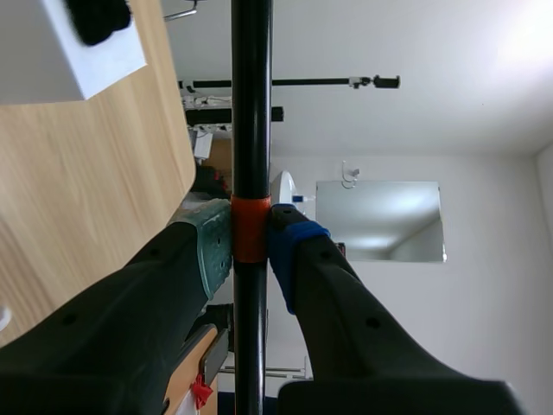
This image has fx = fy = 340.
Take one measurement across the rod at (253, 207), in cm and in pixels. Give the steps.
True size: about 1.3 cm
Edges: (231, 207), (269, 207)
Apparent size = 269 - 231 = 38 px
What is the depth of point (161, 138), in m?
0.542
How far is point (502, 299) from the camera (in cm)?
227.0
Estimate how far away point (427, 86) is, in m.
1.827
